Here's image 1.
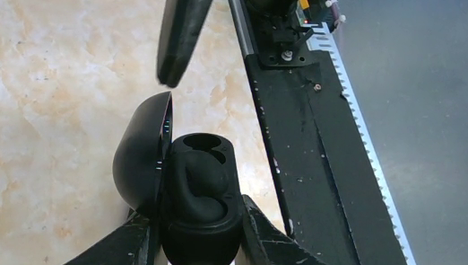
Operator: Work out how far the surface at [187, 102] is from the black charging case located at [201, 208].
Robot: about 0.323 metres
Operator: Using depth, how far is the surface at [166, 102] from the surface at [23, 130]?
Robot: about 0.274 metres
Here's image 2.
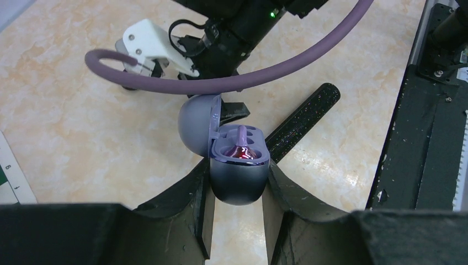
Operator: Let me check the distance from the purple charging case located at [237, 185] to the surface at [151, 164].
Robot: about 0.301 metres
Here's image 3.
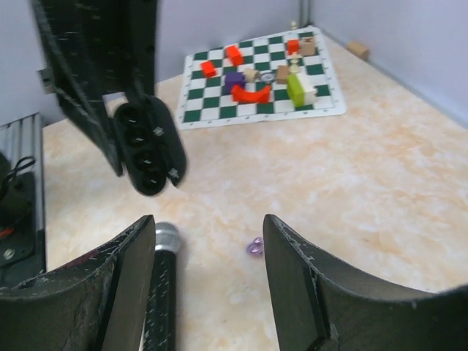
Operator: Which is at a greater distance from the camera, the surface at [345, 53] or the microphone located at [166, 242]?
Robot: the surface at [345, 53]
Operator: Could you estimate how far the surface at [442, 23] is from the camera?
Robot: about 0.537 metres
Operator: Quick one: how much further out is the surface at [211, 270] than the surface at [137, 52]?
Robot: about 0.229 metres
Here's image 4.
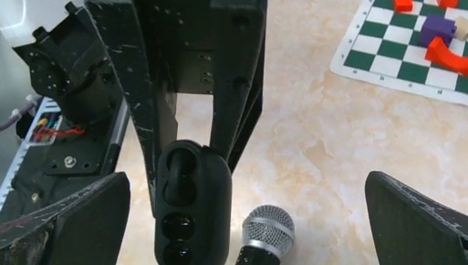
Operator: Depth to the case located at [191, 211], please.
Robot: about 0.188 metres
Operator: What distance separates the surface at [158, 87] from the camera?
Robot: about 0.196 metres
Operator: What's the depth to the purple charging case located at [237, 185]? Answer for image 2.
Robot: about 0.101 metres
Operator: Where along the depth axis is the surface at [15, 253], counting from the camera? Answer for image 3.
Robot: about 0.480 metres
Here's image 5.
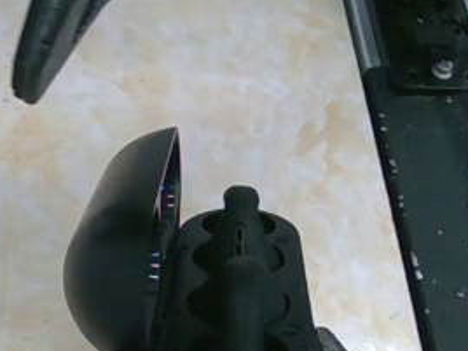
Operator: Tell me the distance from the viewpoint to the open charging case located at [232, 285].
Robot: about 0.113 metres
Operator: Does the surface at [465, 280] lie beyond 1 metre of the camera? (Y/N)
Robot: N
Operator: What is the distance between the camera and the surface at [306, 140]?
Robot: about 0.464 metres
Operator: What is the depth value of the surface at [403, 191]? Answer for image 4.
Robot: about 0.115 metres
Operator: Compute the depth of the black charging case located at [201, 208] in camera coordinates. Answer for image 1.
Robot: about 0.104 metres
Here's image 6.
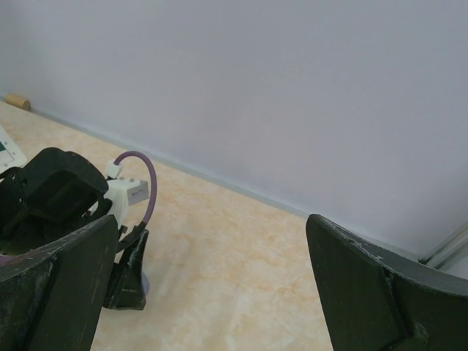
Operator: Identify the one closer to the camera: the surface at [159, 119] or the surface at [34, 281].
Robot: the surface at [34, 281]
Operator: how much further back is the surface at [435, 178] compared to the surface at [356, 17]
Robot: about 0.117 metres
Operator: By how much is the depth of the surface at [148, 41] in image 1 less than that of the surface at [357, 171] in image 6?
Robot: 0.158 metres
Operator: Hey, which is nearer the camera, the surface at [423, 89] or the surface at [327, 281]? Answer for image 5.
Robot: the surface at [327, 281]
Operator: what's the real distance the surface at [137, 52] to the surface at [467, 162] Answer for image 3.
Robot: about 0.511 metres
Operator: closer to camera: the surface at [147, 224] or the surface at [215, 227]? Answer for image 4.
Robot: the surface at [215, 227]
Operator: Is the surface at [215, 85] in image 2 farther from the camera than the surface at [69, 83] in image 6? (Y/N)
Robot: N
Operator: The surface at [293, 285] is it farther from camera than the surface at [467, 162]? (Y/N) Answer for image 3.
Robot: N
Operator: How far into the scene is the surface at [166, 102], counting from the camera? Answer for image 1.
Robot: about 0.137 metres
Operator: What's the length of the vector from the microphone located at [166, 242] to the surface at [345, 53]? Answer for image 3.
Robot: about 0.580 metres
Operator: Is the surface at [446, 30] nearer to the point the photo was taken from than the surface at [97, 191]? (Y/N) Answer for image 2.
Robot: N
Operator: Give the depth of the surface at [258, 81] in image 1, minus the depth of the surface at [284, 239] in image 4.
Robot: 0.101 metres
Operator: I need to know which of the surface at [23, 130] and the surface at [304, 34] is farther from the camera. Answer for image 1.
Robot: the surface at [304, 34]
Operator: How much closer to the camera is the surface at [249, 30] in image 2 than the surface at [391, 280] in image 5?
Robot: 0.166 metres
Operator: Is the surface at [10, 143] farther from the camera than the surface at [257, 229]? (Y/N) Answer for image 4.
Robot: Y
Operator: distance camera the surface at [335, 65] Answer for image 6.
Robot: about 0.495 metres
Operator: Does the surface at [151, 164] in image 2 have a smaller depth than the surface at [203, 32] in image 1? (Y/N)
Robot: Y
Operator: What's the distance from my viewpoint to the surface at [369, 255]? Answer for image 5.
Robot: about 0.425 metres
